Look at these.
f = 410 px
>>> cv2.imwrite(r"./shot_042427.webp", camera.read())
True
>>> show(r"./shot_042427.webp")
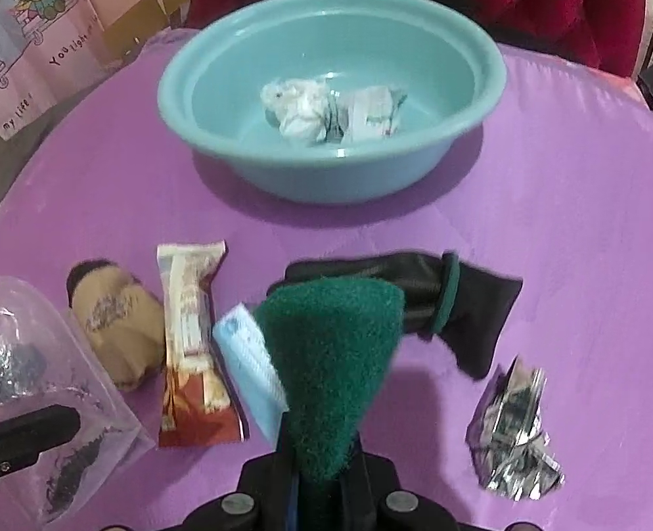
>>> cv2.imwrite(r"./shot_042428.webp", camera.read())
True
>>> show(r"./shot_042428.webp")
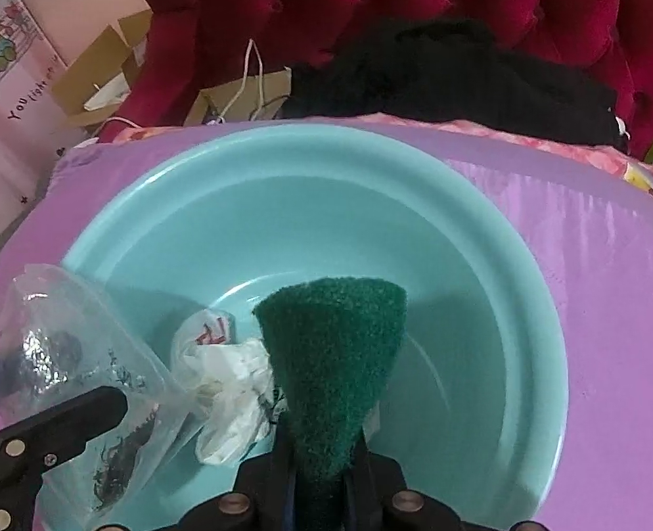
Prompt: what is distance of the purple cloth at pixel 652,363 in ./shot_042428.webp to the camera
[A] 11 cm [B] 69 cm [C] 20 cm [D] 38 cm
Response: C

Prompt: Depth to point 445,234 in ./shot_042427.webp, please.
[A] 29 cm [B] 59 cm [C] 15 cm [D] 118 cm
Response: A

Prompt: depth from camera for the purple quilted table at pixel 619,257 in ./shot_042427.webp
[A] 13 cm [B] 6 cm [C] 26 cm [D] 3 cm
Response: C

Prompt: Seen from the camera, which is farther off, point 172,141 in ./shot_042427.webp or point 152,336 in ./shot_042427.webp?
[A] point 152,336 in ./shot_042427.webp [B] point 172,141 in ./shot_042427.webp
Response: B

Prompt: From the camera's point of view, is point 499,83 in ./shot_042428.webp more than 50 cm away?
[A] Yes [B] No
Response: A

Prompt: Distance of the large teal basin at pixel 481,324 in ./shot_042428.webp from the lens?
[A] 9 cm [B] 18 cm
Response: B

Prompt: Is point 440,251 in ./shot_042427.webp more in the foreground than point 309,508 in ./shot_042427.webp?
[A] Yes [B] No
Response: B

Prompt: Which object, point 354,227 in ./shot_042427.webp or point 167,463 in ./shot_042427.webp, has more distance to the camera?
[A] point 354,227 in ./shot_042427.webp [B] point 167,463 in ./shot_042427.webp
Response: A

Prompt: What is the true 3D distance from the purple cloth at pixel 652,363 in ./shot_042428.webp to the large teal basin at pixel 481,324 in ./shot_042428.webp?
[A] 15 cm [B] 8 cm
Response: A

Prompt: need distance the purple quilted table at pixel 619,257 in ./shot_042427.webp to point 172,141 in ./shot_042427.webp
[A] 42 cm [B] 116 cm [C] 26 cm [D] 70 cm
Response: A

